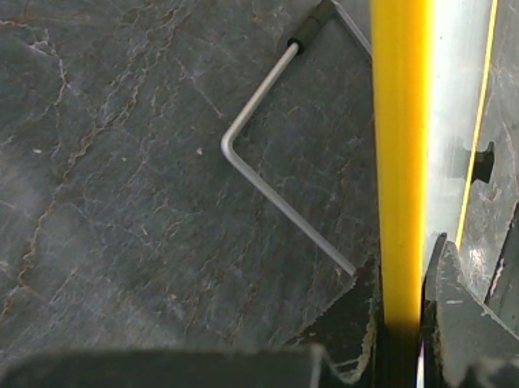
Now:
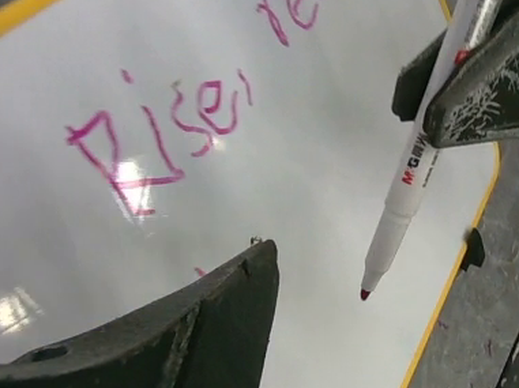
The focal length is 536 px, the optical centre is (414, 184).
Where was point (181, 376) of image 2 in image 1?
on the gripper
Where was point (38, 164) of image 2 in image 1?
out of view
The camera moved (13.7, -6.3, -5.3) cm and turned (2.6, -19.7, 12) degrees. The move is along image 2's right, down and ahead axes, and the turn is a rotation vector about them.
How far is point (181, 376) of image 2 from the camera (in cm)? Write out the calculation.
In image 1: it moves with the camera, so can't triangulate
Estimated depth ≈ 8.8 cm
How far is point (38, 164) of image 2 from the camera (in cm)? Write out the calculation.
In image 1: out of view, so can't triangulate
Estimated depth ≈ 15.5 cm
